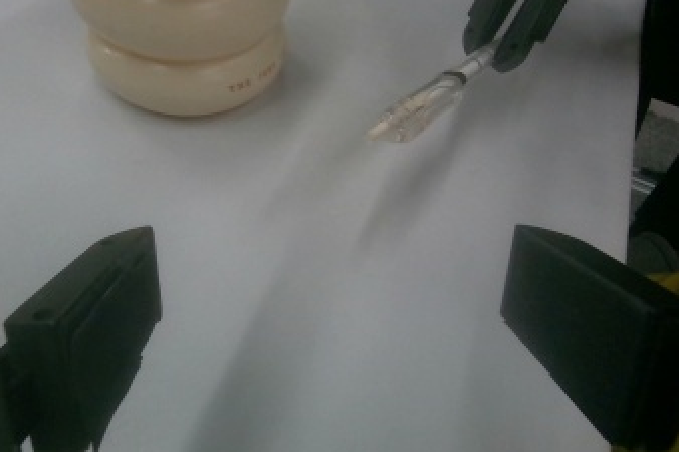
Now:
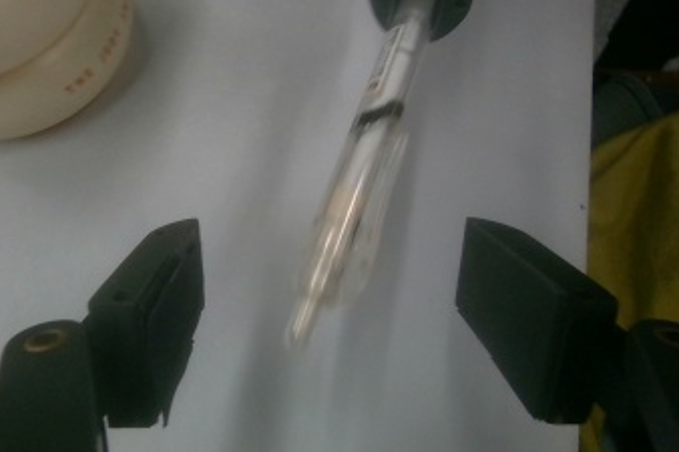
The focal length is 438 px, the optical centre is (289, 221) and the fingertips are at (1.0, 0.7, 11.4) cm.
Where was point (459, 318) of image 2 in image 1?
[505, 330]
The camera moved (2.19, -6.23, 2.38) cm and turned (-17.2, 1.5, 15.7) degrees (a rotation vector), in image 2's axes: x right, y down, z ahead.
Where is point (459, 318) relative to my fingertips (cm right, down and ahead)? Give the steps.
In image 1: (505, 330)
Lens distortion: small
Without the rotation = (505, 330) rotated by (17.2, -1.5, -15.7) degrees = (492, 138)
Parallax in y = 138 − 318 = -180 px
Pixels from centre = 138 − 221 = -83 px
Depth = (focal length × move down − pixels from centre × move ahead) ÷ parallax = (438 × (-6.23) − (-83) × 2.38) ÷ (-180) = (-2728.74 − (-197.54)) ÷ (-180) = -2531.2 ÷ (-180) = 14.1 cm
Right of the camera = (x − centre x) × depth ÷ focal length = (459 − 289) × 14.1 ÷ 438 = 5.5 cm
Down from the camera = (y − centre y) × depth ÷ focal length = (318 − 221) × 14.1 ÷ 438 = 3.1 cm
Offset = (right, down, depth) − fingertips = (5.5, 3.1, 14.1) − (1.0, 0.7, 11.4) = (4.5, 2.4, 2.7) cm
Between the fingers? no
